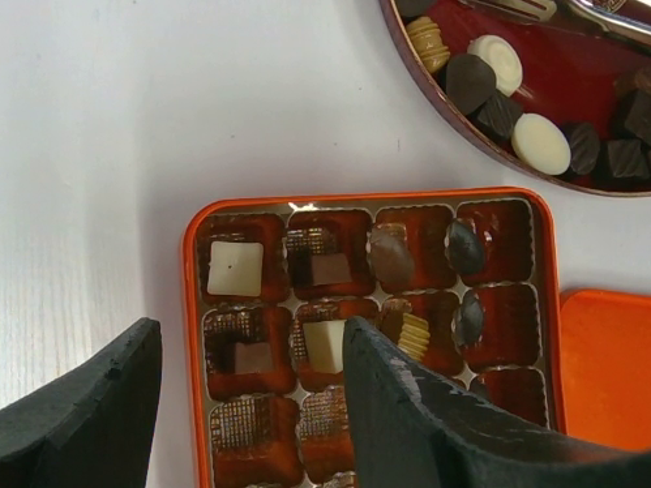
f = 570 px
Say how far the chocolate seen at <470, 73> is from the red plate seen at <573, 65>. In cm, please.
About 8.3cm

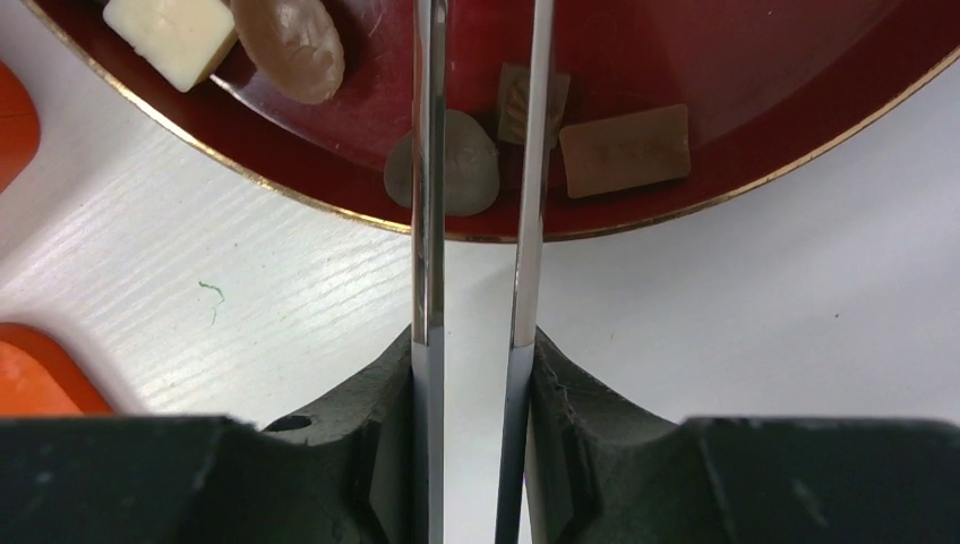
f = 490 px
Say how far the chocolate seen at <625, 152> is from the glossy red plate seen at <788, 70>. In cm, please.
About 5.6cm

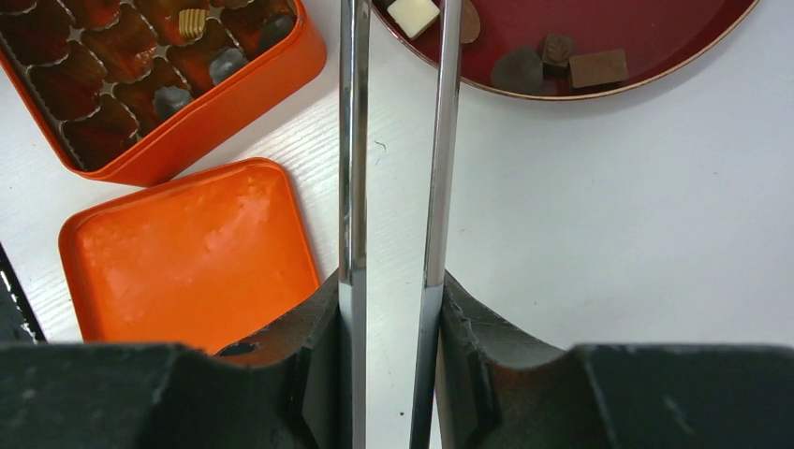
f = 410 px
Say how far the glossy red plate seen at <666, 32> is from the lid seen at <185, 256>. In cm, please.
About 38.1cm

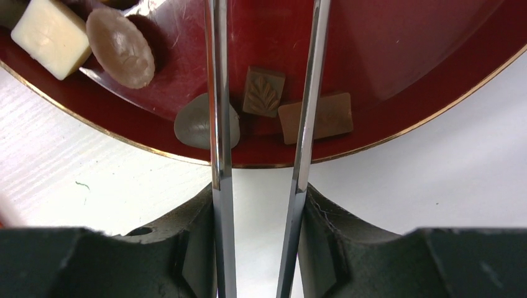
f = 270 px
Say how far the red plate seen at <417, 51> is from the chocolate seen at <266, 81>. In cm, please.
About 8.0cm

